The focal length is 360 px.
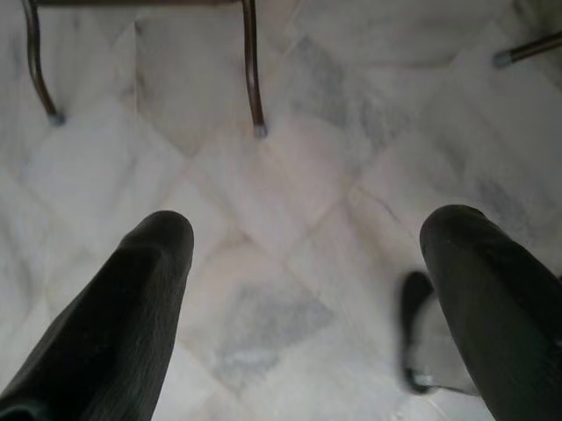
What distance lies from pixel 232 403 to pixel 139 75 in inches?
26.23

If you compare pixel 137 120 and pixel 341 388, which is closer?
pixel 341 388

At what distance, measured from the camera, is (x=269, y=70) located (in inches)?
26.41

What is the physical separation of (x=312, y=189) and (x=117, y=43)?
0.532 meters

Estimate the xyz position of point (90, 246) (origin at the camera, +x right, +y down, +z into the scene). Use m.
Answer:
(-0.387, 0.074, 0.718)

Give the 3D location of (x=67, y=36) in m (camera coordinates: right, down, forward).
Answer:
(-0.479, -0.386, 0.790)

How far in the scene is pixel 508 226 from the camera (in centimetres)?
57.8

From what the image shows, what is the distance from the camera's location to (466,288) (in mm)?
80

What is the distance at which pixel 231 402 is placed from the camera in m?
0.638

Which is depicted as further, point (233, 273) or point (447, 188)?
point (233, 273)

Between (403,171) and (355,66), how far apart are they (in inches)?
8.24

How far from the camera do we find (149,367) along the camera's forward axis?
6.9cm

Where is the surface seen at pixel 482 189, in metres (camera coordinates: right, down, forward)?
(0.328, -0.035, 0.588)

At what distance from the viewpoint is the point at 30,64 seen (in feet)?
2.267

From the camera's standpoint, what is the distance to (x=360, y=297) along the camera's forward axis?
2.000 feet

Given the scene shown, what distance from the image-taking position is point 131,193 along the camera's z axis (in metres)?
0.710

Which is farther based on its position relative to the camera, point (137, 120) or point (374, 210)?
point (137, 120)

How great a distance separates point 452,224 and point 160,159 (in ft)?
2.239

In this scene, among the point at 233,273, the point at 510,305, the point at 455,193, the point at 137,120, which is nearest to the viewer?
the point at 510,305

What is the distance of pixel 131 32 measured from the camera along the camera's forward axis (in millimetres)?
756

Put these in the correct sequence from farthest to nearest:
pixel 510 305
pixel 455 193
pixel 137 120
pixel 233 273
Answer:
pixel 137 120, pixel 233 273, pixel 455 193, pixel 510 305

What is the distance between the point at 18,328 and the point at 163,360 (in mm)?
860

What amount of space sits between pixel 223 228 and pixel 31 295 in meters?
0.438
